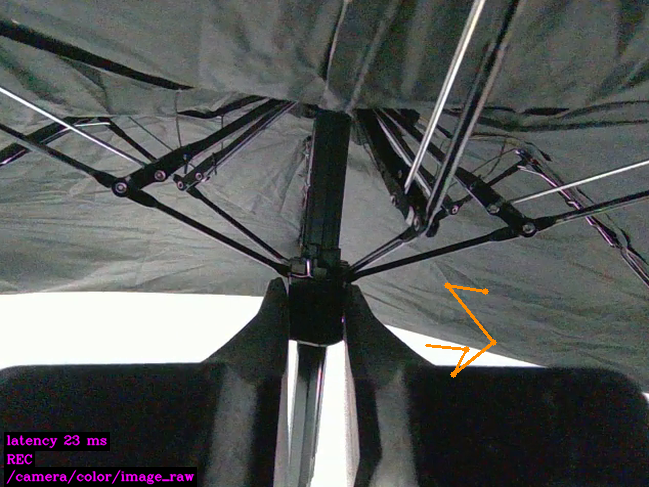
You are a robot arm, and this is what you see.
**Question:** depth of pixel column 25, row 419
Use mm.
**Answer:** 32mm from the camera.

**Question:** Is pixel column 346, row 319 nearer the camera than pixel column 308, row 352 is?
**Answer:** yes

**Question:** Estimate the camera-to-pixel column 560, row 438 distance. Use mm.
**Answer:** Maybe 30mm.

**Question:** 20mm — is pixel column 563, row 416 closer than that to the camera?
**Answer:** no

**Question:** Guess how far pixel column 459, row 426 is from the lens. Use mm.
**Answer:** Approximately 31mm.

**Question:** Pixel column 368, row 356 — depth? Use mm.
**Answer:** Its depth is about 82mm.

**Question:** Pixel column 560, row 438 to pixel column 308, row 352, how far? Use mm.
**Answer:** Roughly 103mm in a straight line.

